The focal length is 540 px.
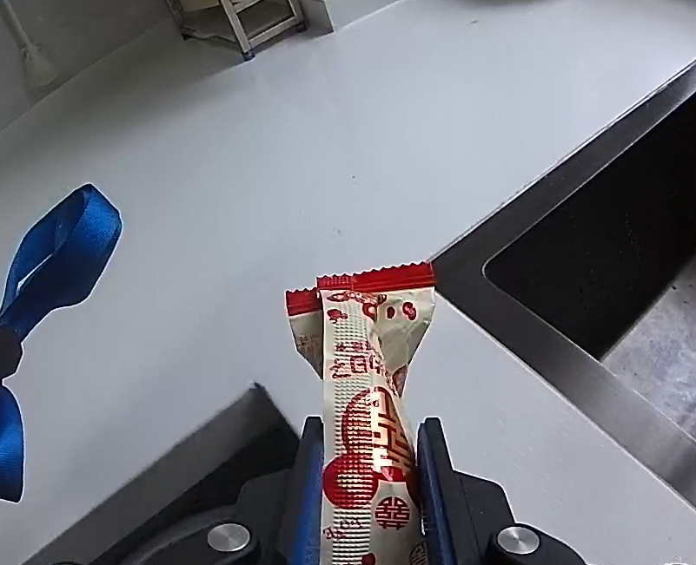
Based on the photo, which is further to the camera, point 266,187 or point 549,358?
point 266,187

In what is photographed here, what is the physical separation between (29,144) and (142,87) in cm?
17.9

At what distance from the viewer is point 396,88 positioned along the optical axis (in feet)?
1.316

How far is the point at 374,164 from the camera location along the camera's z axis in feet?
1.112

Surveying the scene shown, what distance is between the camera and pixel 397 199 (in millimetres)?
311

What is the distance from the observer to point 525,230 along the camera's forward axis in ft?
0.879

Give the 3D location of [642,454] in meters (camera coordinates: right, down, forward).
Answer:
(0.113, 0.065, 0.175)

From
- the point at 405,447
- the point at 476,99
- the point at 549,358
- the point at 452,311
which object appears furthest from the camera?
the point at 476,99

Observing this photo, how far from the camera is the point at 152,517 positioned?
25.9 cm

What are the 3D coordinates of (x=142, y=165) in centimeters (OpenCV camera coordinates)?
(-18.0, -10.5, 43.9)

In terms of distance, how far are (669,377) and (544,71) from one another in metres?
0.269

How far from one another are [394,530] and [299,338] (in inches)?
2.69

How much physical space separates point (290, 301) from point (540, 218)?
6.61 inches

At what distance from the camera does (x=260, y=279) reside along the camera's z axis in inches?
11.73

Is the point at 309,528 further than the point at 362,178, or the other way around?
the point at 362,178

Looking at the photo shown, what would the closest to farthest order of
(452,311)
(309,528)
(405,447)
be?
1. (309,528)
2. (405,447)
3. (452,311)

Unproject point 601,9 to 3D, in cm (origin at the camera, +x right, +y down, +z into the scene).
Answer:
(24.0, -26.7, 42.4)

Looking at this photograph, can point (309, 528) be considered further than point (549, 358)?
No

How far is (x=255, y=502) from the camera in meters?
0.090

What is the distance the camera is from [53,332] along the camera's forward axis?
1.065 ft

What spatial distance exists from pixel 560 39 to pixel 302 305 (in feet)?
1.235

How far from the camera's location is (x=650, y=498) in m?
0.163

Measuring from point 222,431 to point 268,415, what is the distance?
2.6cm
